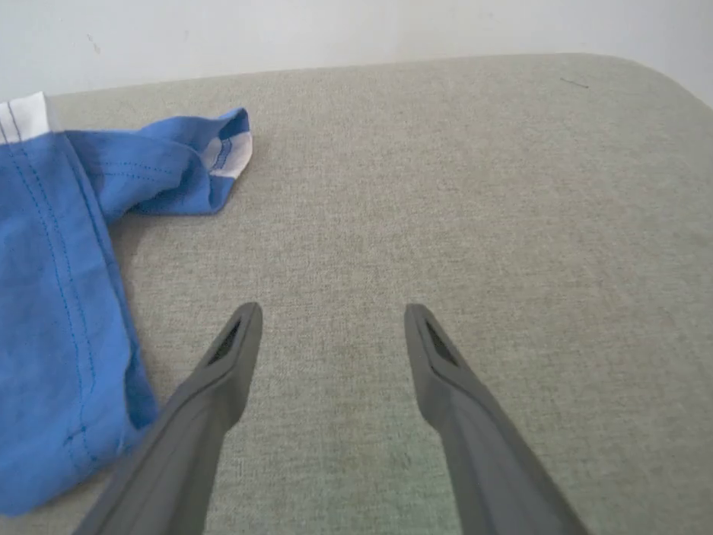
Prompt: Is pixel (90,300) nearer the camera than pixel (297,183) is? Reply YES or NO.
Response: YES.

Prompt: Depth of the leg hem seen at (232,157) from the viewer? Report lengths in metres. Leave out the unit.
Response: 0.203

Prompt: Does pixel (319,169) lie farther from the camera than pixel (423,344)? Reply YES or NO.
Response: YES.

Prompt: I need to know: is pixel (415,340) over 0.2 m from the camera? Reply YES or NO.
Response: NO.

Prompt: What's the camera-distance offset of pixel (204,98) beyond pixel (272,451)? Report lengths in metres. Leave out the unit.
Response: 0.157

